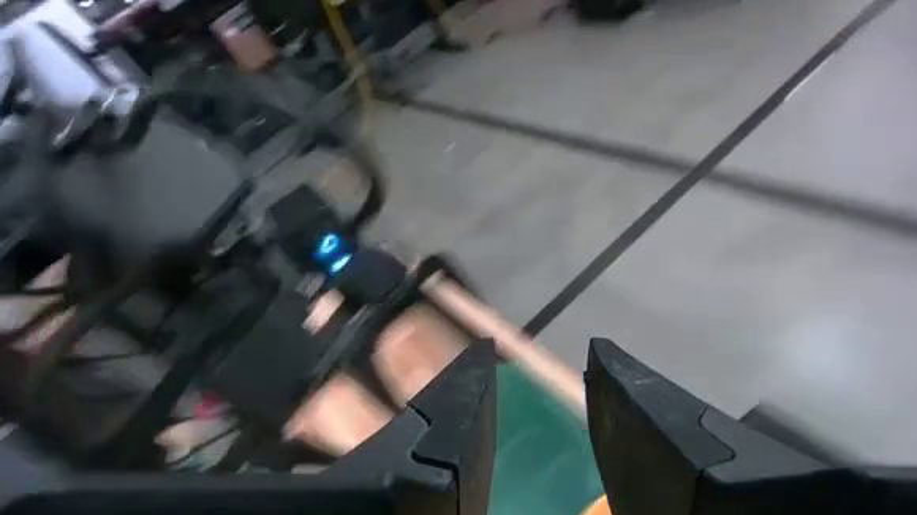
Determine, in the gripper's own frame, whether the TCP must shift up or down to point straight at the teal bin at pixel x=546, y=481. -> down
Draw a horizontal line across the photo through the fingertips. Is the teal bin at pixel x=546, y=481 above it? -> no
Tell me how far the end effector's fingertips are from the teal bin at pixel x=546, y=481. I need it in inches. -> 13.9 in
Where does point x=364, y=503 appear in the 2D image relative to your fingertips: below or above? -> below
